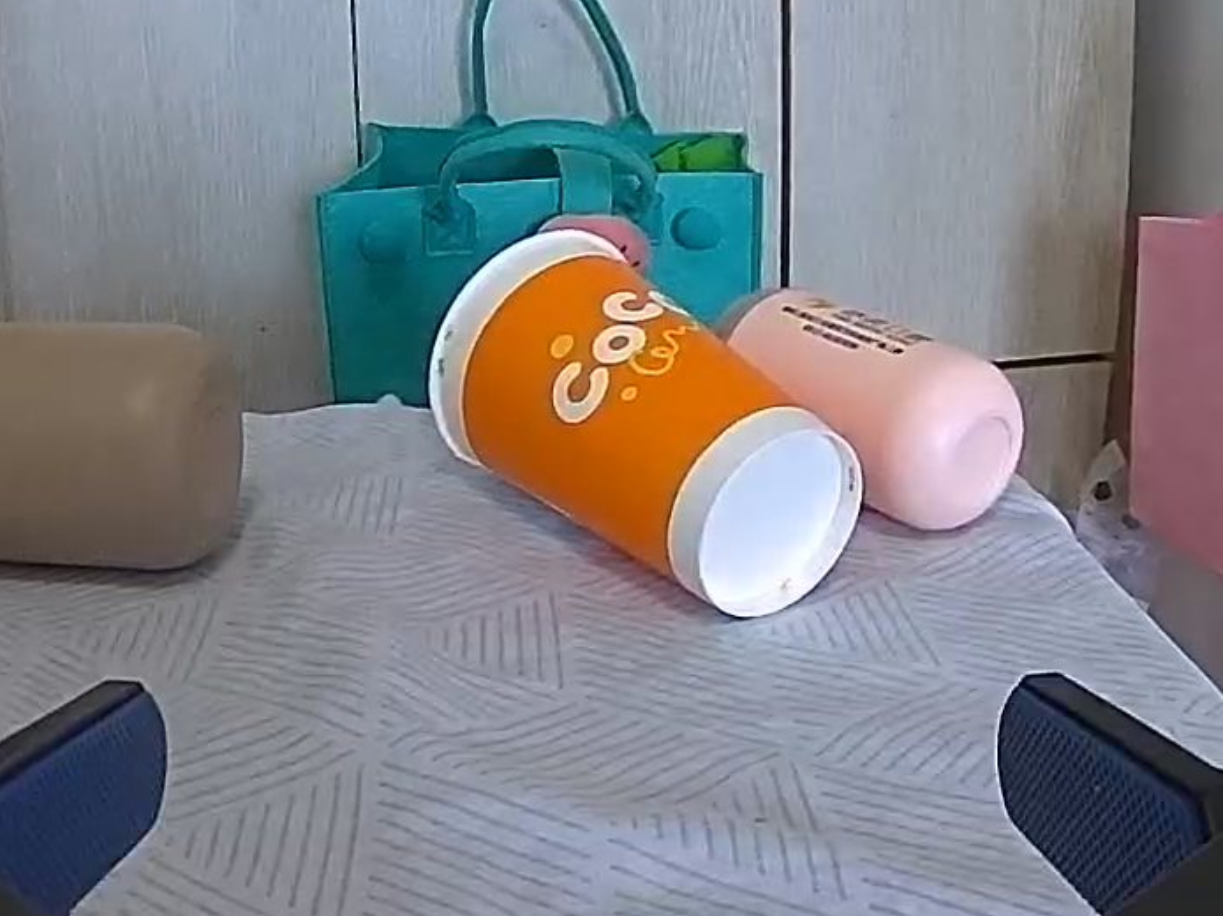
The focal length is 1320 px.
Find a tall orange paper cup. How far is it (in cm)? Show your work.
Position in the image: (575, 386)
Edge pixels: (571, 518), (720, 339)
Size in pixels = √((720 - 571)² + (518 - 339)²) = 233 px
Real size ≈ 6.8 cm
Depth = focal length · real size / size in pixels = 1320 · 6.8 / 233 = 38.5 cm
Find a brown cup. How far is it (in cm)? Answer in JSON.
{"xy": [16, 443], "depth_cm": 35.7}
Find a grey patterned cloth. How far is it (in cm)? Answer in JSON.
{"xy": [487, 800], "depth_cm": 27.7}
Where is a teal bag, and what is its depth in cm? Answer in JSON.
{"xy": [437, 205], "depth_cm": 82.6}
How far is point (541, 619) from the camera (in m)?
0.361
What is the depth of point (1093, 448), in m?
1.204
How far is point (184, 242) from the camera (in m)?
1.001
